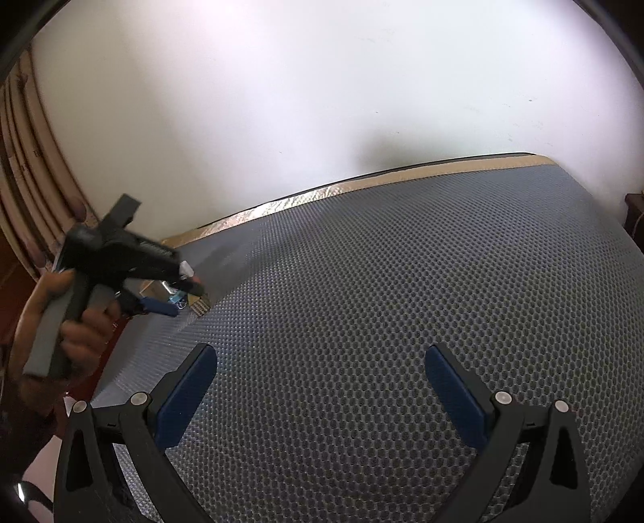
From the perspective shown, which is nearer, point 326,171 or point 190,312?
point 190,312

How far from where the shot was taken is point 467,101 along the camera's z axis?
0.344 metres

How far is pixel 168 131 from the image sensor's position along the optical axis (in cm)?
48.1

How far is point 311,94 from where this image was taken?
409mm

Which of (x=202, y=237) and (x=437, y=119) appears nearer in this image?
(x=437, y=119)

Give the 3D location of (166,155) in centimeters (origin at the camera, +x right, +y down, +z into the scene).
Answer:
(-42.3, -31.1, 52.3)

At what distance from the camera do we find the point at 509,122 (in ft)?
1.112

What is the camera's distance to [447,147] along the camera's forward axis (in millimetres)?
423

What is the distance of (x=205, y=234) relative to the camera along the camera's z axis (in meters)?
0.611

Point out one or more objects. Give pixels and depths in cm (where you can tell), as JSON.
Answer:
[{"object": "gold foil strip", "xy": [362, 185]}, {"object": "white wall", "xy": [322, 89], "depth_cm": 39.8}]

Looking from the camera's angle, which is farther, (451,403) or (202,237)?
(202,237)

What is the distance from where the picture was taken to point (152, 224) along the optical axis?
0.668 meters

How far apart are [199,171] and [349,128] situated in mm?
394

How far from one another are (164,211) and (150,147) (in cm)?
20.9

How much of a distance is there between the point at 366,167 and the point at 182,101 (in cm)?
48.0

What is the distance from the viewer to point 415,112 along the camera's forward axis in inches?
15.47

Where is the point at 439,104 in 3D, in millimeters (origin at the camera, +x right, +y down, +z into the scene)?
(228, -323, 367)

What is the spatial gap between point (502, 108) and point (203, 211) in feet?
2.569
